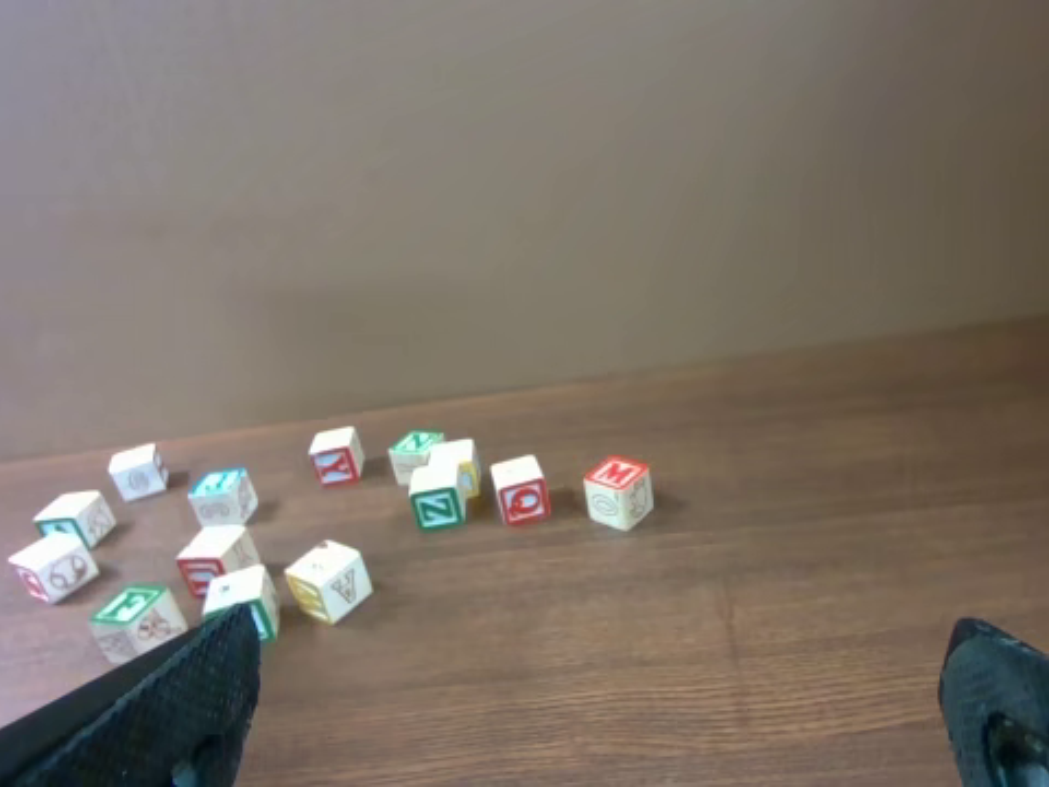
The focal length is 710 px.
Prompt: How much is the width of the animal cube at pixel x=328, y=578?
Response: 42 millimetres.

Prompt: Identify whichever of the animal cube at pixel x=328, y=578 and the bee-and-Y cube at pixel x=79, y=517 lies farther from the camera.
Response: The bee-and-Y cube.

